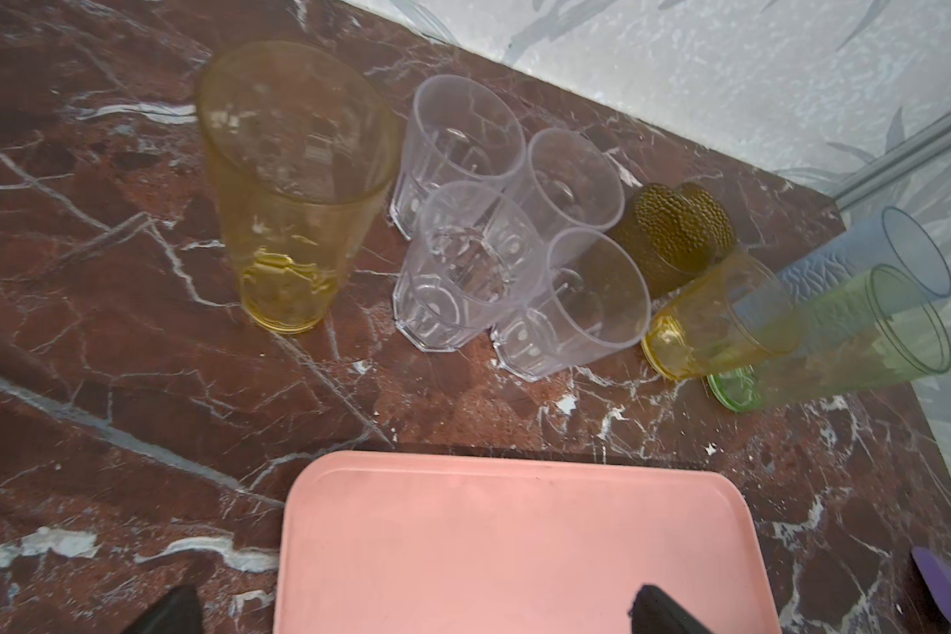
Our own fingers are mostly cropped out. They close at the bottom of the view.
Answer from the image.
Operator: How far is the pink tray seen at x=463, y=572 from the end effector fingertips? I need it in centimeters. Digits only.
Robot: 20
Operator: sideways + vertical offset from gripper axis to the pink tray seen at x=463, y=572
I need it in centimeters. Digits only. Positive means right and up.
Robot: [3, -15]
